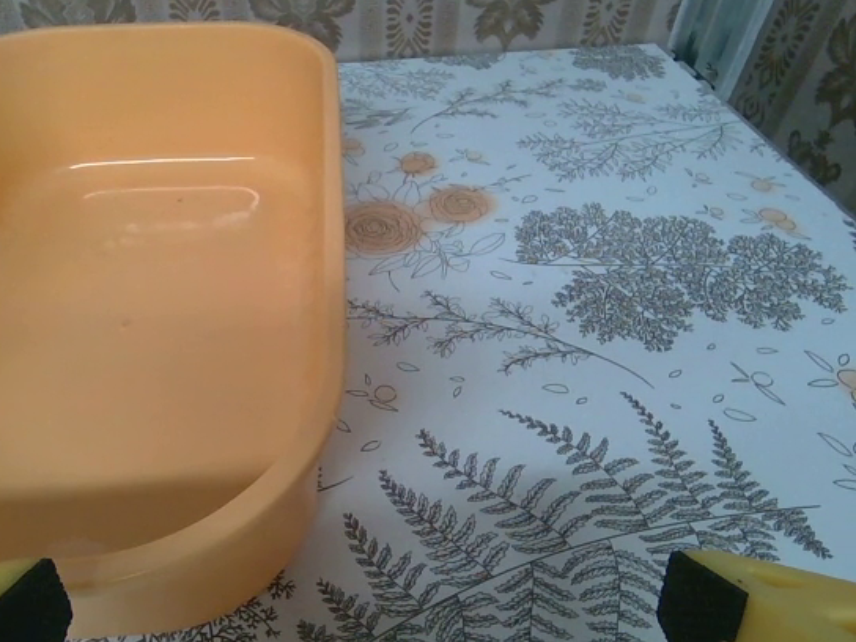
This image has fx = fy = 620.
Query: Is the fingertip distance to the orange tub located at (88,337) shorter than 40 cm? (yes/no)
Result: yes
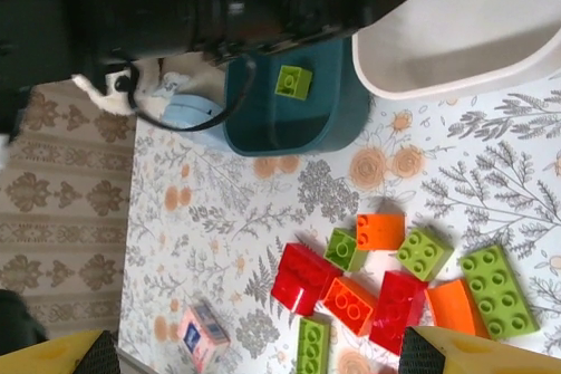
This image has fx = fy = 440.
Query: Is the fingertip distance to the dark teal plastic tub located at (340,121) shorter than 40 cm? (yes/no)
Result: yes
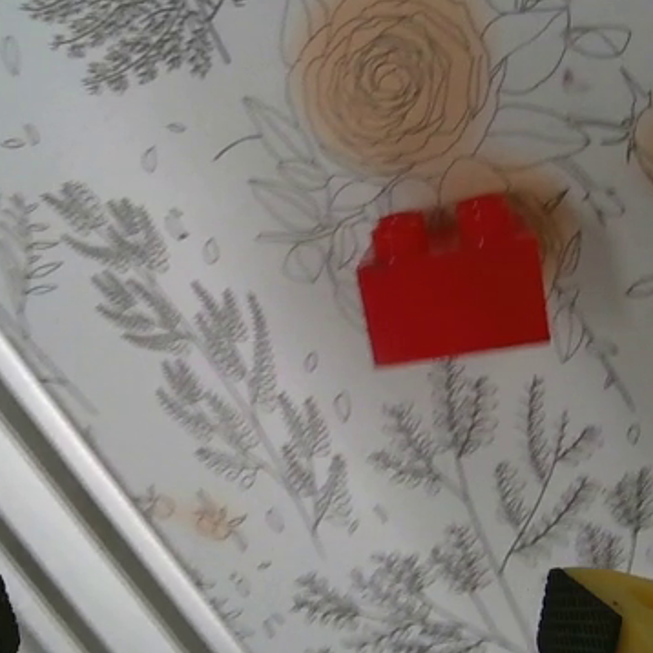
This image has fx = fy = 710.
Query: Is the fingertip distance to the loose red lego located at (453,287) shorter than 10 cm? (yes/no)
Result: yes
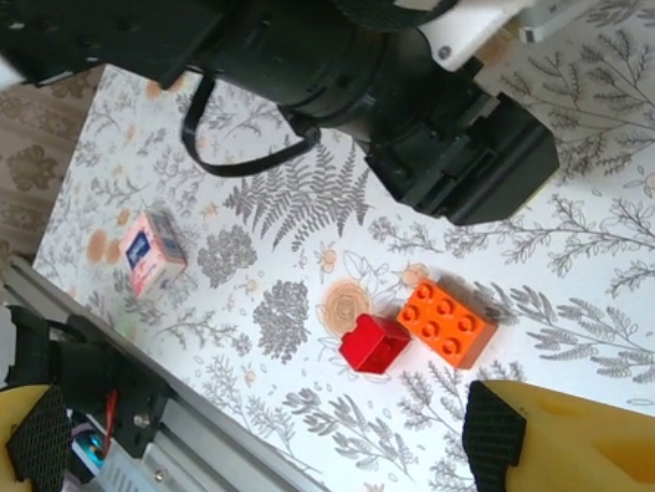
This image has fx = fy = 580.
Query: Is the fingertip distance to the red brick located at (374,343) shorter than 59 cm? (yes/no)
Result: yes
